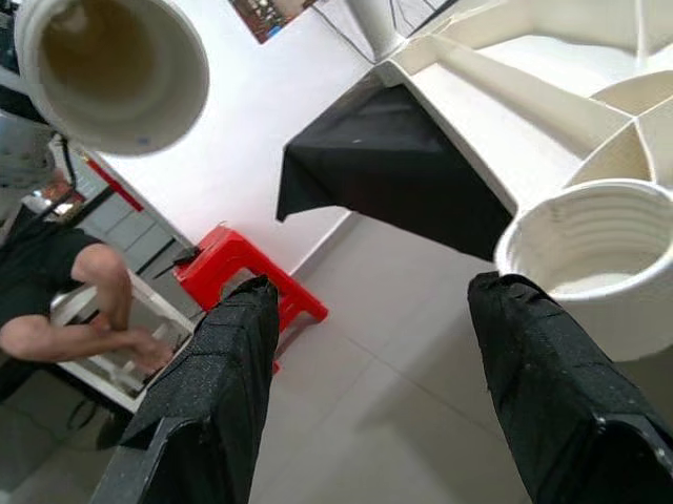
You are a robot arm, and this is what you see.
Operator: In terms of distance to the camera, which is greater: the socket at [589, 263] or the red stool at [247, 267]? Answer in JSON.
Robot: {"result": "red stool"}
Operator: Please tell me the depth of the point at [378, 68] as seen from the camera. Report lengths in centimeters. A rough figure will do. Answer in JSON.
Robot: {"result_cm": 56}
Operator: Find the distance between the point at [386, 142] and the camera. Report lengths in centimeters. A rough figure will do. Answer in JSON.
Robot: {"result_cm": 42}
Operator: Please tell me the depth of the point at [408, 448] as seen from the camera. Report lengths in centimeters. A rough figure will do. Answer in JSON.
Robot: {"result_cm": 93}
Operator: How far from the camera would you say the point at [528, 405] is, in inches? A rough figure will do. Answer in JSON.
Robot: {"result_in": 3}
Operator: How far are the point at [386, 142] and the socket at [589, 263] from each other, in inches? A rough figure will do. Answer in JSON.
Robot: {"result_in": 11}
